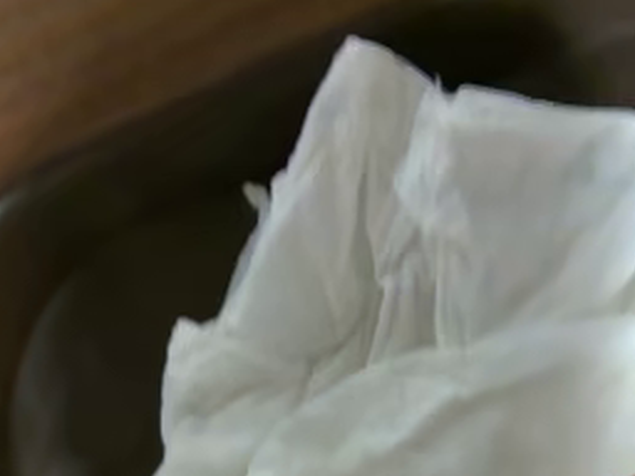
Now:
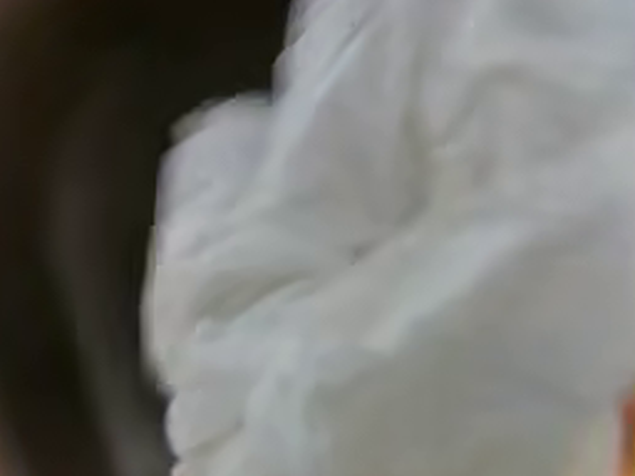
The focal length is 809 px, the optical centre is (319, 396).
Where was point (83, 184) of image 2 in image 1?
[44, 416]
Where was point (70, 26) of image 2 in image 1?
[19, 262]
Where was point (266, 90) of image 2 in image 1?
[216, 309]
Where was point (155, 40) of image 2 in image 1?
[102, 269]
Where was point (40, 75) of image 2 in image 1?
out of view
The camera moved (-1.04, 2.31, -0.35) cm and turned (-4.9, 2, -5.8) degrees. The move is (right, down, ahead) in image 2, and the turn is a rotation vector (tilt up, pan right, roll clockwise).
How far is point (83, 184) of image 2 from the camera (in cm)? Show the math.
In image 1: (44, 416)
Lens distortion: small
Without the rotation = (44, 416) rotated by (4.9, -2, 5.8) degrees = (14, 317)
Disparity in y = 317 - 184 = 133 px
Pixels from centre = 317 - 396 = -79 px
Depth = (focal length * move down - pixels from centre * move ahead) / disparity = (809 * 2.31 - (-79) * (-0.35)) / 133 = (1868.79 - 27.65) / 133 = 1841.14 / 133 = 13.8 cm
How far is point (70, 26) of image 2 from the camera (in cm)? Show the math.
In image 1: (19, 262)
Lens distortion: small
Without the rotation = (19, 262) rotated by (4.9, -2, 5.8) degrees = (-1, 155)
Disparity in y = 155 - 26 = 129 px
Pixels from centre = 155 - 396 = -241 px
Depth = (focal length * move down - pixels from centre * move ahead) / disparity = (809 * 2.31 - (-241) * (-0.35)) / 129 = (1868.79 - 84.35) / 129 = 1784.44 / 129 = 13.8 cm
